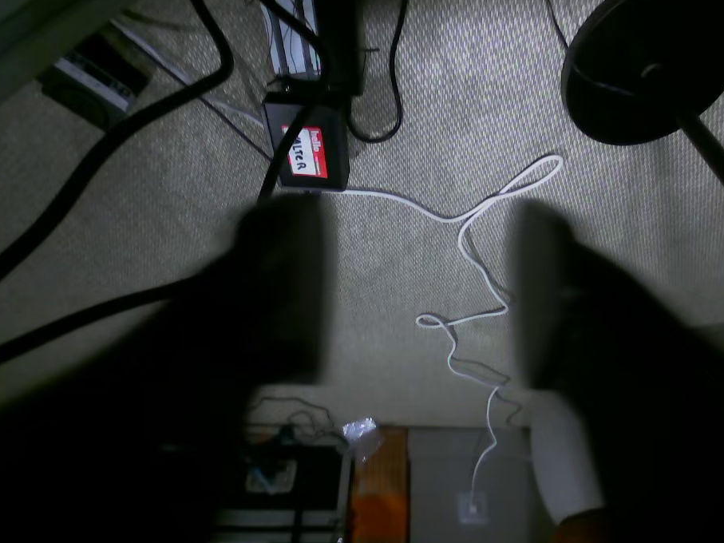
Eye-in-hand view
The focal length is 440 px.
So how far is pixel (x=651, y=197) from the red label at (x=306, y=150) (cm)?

~56.4 centimetres

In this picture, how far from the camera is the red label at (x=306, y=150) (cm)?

~58.2 centimetres

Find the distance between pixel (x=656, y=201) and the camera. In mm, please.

~682 millimetres

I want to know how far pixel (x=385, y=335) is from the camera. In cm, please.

~105.2 centimetres

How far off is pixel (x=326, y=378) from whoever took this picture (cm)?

~123.5 centimetres

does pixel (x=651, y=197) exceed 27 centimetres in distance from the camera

Yes

